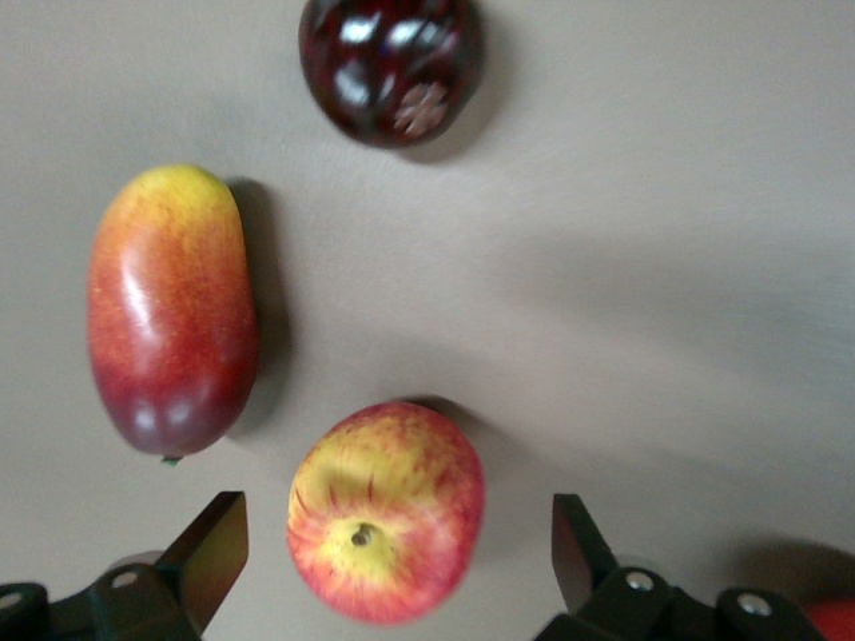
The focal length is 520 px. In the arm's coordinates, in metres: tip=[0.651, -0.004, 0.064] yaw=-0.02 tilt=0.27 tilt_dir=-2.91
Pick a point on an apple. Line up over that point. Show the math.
Apple: pixel (384, 510)
Going straight down, the gripper lands at: (402, 517)
Gap right in the image ≈ -0.005 m
Gap up in the image ≈ 0.003 m
Image right, in the arm's axes = (cos(yaw), sin(yaw)) = (cos(-0.02), sin(-0.02)) = (1.000, -0.020)
Image up, in the arm's axes = (-sin(yaw), cos(yaw)) = (0.020, 1.000)
Move = gap right × image right + gap up × image up = -0.005 × (1.000, -0.020) + 0.003 × (0.020, 1.000) = (-0.005, 0.003) m
New position = tip + move = (0.651, -0.004) + (-0.005, 0.003) = (0.646, -0.001) m
Distance to move = √((-0.005)² + 0.003²) = 0.006 m
Already lined up (within 0.02 m)? 0.006 < 0.02, so yes
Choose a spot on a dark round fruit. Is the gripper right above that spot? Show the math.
Dark round fruit: pixel (389, 68)
Going straight down, the gripper lands at: (402, 517)
Gap right in the image ≈ -0.003 m
Gap up in the image ≈ 0.140 m
Image right, in the arm's axes = (cos(yaw), sin(yaw)) = (cos(-0.02), sin(-0.02)) = (1.000, -0.020)
Image up, in the arm's axes = (-sin(yaw), cos(yaw)) = (0.020, 1.000)
Move = gap right × image right + gap up × image up = -0.003 × (1.000, -0.020) + 0.140 × (0.020, 1.000) = (0.000, 0.140) m
New position = tip + move = (0.651, -0.004) + (0.000, 0.140) = (0.651, 0.136) m
Distance to move = √(0.000² + 0.140²) = 0.140 m
Lined up (within 0.02 m)? 0.140 ≥ 0.02, so no
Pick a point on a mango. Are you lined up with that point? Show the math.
Mango: pixel (173, 309)
Going straight down, the gripper lands at: (402, 517)
Gap right in the image ≈ -0.089 m
Gap up in the image ≈ 0.066 m
Image right, in the arm's axes = (cos(yaw), sin(yaw)) = (cos(-0.02), sin(-0.02)) = (1.000, -0.020)
Image up, in the arm's axes = (-sin(yaw), cos(yaw)) = (0.020, 1.000)
Move = gap right × image right + gap up × image up = -0.089 × (1.000, -0.020) + 0.066 × (0.020, 1.000) = (-0.088, 0.068) m
New position = tip + move = (0.651, -0.004) + (-0.088, 0.068) = (0.563, 0.064) m
Distance to move = √((-0.088)² + 0.068²) = 0.111 m
Lined up (within 0.02 m)? 0.111 ≥ 0.02, so no
